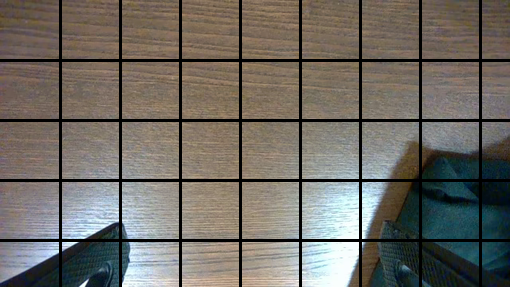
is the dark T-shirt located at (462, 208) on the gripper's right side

Yes.

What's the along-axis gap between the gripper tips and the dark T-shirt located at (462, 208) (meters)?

0.105

